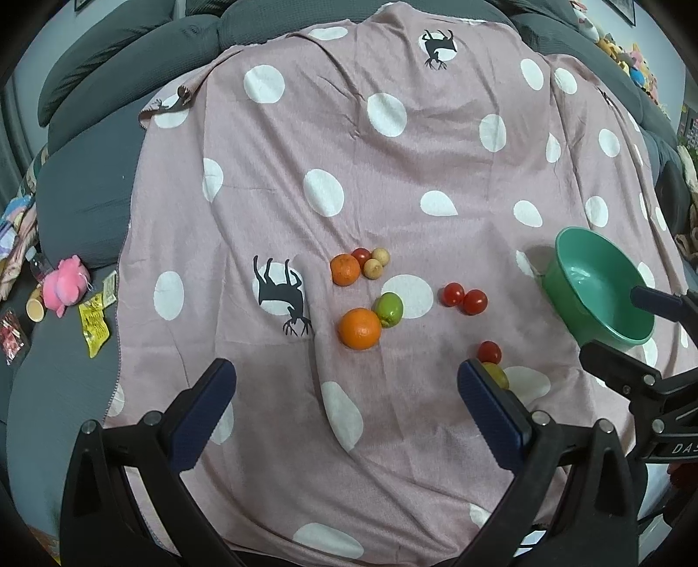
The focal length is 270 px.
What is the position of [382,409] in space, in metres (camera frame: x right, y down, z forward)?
(0.032, 0.119, 0.237)

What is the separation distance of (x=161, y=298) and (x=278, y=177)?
248 millimetres

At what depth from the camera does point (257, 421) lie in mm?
236

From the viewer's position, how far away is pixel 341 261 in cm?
34.3

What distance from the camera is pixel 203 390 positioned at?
8.0 cm

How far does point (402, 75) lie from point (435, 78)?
5.5 centimetres

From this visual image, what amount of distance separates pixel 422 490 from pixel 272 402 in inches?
6.73

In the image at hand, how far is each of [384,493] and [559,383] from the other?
206mm

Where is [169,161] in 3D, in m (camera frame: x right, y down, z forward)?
(-0.289, -0.199, 0.323)

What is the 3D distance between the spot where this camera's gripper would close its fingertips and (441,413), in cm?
15.3

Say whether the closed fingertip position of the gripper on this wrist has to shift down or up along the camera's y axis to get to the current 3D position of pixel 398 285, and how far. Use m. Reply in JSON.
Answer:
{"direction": "up", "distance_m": 0.035}

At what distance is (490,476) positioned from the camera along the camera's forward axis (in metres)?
0.177

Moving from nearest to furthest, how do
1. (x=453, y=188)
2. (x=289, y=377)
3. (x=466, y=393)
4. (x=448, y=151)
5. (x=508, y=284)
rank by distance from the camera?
(x=466, y=393)
(x=289, y=377)
(x=508, y=284)
(x=448, y=151)
(x=453, y=188)

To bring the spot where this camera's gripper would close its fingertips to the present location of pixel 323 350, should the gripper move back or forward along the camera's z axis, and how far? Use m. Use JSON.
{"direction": "forward", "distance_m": 0.131}

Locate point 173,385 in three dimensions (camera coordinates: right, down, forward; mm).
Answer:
(-220, 126, 266)

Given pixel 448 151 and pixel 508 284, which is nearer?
pixel 508 284

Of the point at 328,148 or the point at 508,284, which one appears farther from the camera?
the point at 328,148

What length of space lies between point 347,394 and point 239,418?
0.387ft

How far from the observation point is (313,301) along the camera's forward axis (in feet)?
0.977

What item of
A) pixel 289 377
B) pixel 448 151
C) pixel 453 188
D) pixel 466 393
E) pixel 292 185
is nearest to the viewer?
pixel 466 393

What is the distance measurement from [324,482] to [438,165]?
0.460 meters

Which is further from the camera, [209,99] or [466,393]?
[209,99]

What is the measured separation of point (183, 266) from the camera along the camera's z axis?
33.0cm

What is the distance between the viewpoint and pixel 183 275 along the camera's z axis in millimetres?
328

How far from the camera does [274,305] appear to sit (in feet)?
1.036

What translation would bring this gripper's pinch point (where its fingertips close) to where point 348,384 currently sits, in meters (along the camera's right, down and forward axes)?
(0.000, 0.063, 0.122)

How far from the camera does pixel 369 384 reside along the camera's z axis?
262 millimetres
